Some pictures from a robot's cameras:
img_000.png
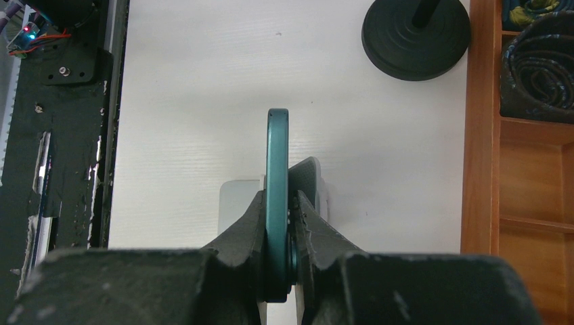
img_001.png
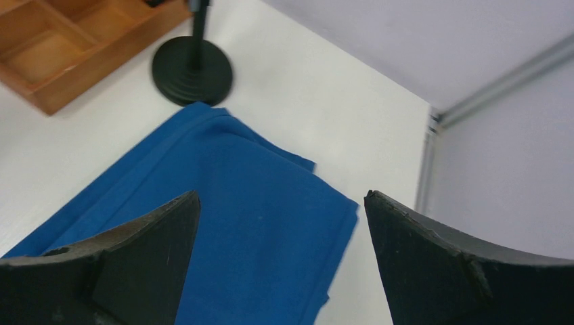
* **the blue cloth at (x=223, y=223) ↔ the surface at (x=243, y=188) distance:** 4.4cm
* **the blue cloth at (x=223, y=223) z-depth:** 31.4cm
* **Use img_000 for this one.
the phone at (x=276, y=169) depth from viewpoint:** 10.1cm
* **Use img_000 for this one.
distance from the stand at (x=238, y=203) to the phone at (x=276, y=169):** 20.9cm
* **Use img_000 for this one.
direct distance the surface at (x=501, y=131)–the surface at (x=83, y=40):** 46.8cm
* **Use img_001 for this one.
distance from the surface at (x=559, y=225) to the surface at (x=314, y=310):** 28.5cm
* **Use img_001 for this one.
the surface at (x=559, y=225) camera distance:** 31.8cm
